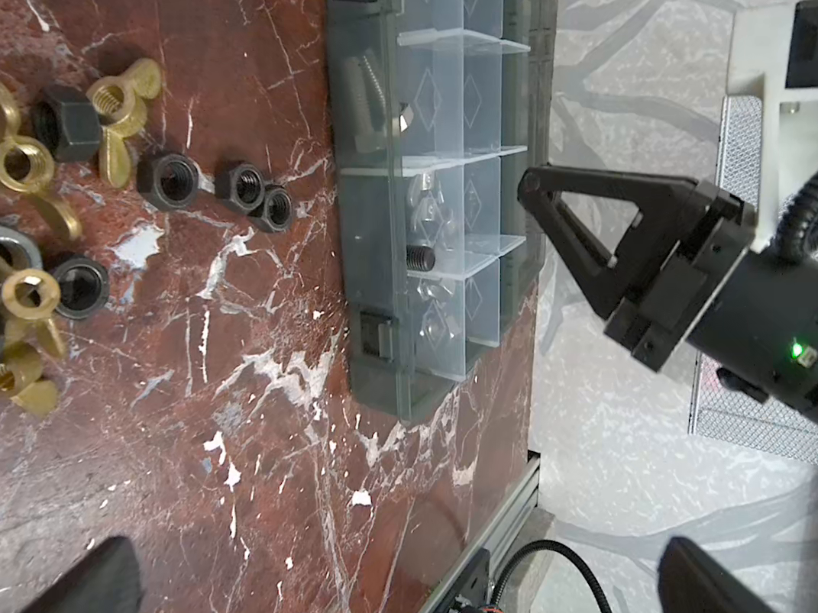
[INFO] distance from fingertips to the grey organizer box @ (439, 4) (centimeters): 29.8
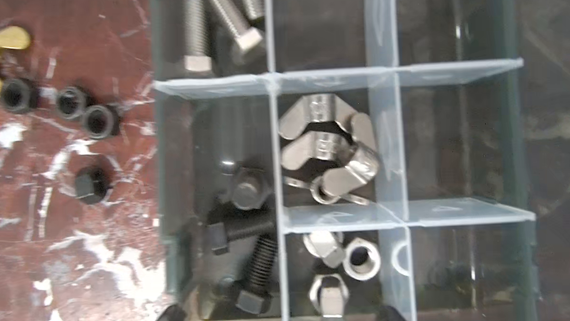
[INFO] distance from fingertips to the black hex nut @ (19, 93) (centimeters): 23.3
